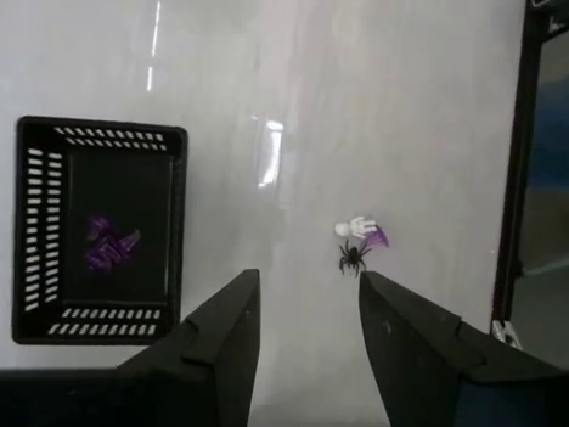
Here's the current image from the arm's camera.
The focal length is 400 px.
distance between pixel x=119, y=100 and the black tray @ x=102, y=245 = 12 cm.
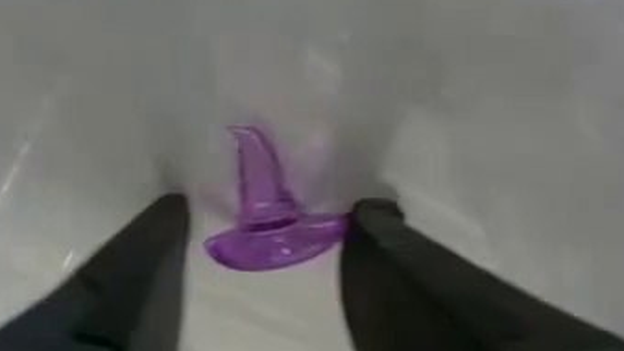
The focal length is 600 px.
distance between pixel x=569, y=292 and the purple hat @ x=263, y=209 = 6 cm.
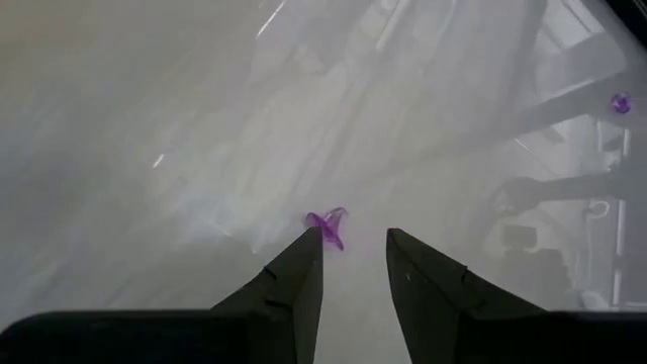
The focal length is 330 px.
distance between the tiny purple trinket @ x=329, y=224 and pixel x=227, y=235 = 5 cm.
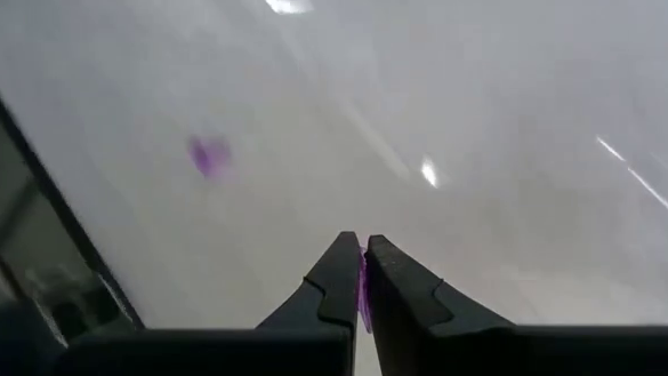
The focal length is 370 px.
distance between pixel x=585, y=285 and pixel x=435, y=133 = 9 cm.
